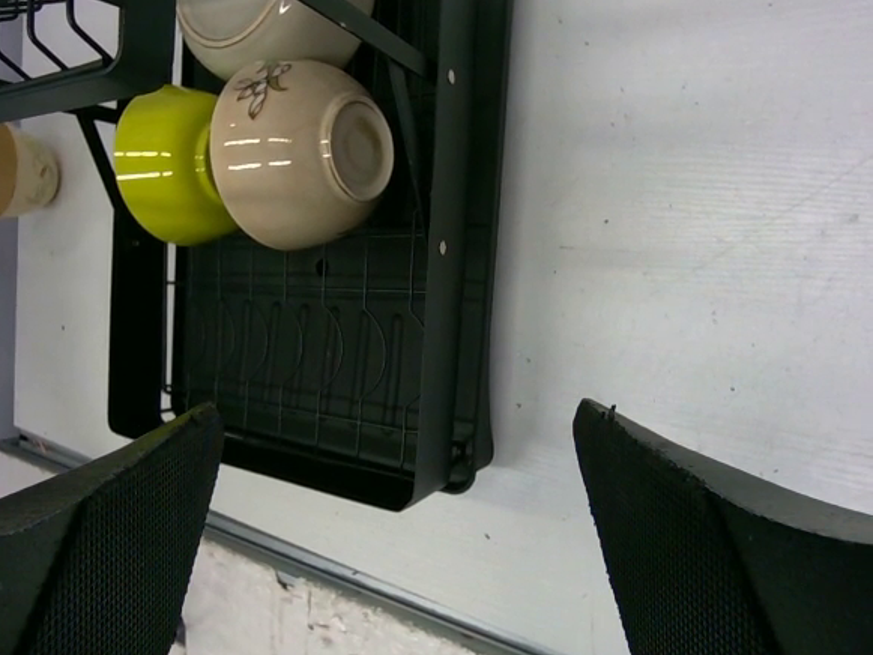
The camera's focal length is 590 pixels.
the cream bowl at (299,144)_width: 10.4 centimeters
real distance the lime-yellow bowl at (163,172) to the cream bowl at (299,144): 11.6 centimeters
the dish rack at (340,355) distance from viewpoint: 44.6 centimeters
